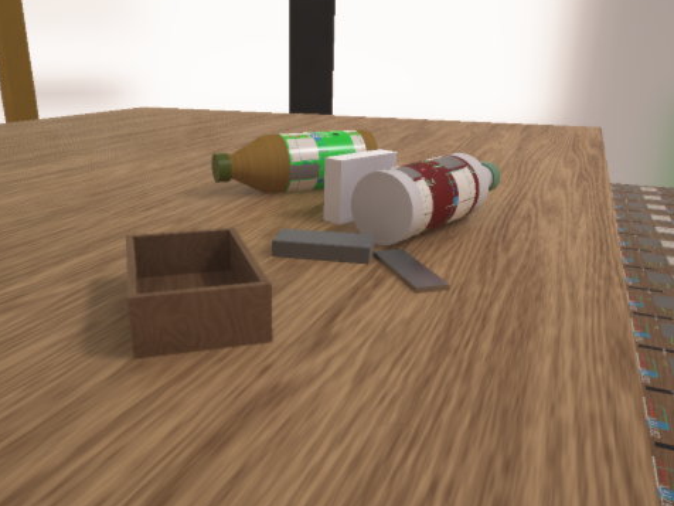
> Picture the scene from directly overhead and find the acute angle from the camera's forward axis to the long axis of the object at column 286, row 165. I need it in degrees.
63
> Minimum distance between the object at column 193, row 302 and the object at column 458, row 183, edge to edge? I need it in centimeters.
12
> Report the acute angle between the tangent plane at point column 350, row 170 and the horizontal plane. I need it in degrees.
90
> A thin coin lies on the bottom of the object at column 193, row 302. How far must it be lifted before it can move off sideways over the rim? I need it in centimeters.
3
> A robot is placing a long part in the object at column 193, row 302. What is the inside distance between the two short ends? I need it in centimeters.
10
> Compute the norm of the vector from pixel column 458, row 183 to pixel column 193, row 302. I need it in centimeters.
28
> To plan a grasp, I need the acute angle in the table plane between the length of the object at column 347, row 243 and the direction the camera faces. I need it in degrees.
81
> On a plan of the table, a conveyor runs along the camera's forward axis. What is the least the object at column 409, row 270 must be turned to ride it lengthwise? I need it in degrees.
18
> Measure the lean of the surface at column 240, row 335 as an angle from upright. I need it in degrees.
0
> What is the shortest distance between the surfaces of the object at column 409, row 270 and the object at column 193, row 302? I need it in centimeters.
10
